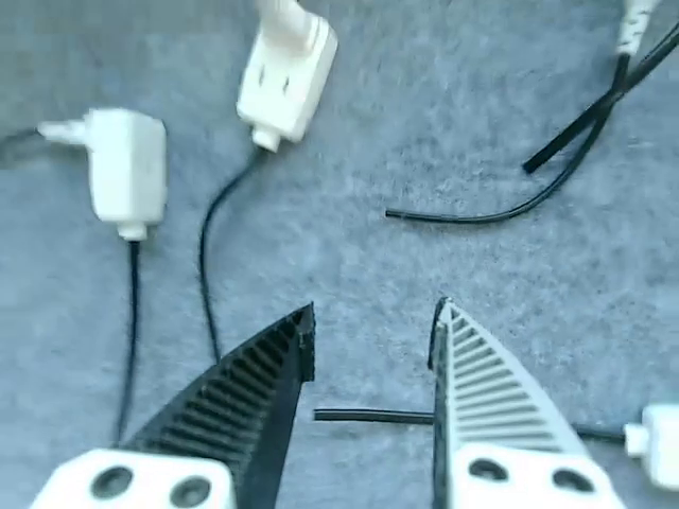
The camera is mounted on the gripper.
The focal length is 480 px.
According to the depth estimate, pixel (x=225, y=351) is 239 mm from the camera.
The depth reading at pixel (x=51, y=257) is 260 mm.
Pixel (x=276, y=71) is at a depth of 204 mm.
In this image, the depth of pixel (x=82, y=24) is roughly 244 mm.
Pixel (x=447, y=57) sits 204 mm from the camera.
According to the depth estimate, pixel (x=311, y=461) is 231 mm from the camera.
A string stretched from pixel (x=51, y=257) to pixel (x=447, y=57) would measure 225 mm.
